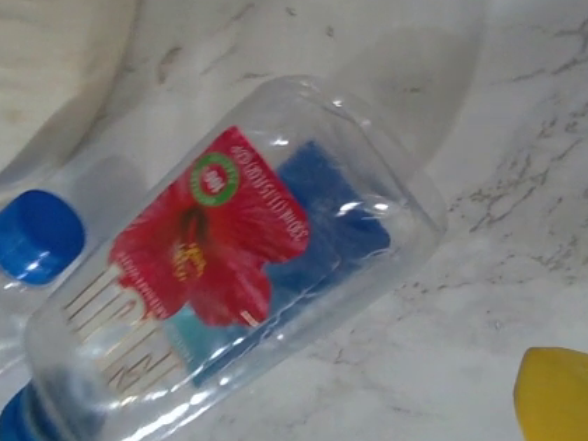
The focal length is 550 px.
Right now, the red flower label is 4.4 cm from the gripper tips.
